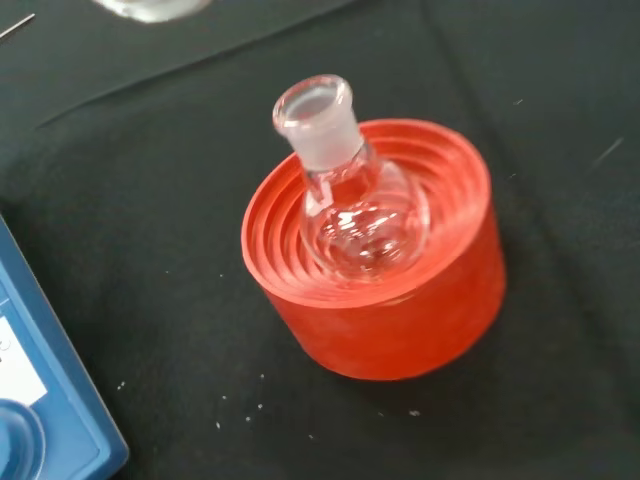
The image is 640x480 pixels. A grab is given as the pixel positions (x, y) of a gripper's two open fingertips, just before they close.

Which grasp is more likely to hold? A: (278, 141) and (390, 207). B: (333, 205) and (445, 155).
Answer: A

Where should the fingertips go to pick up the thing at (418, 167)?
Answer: [[257, 177], [386, 112]]

